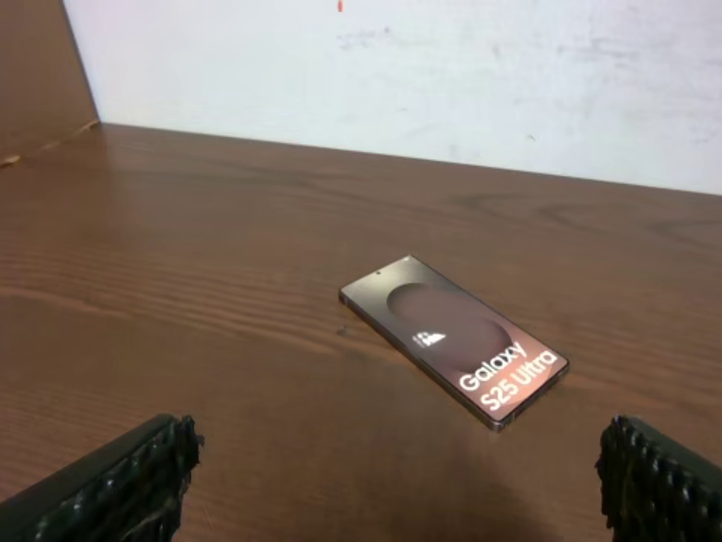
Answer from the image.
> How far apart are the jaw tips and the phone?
23.9cm
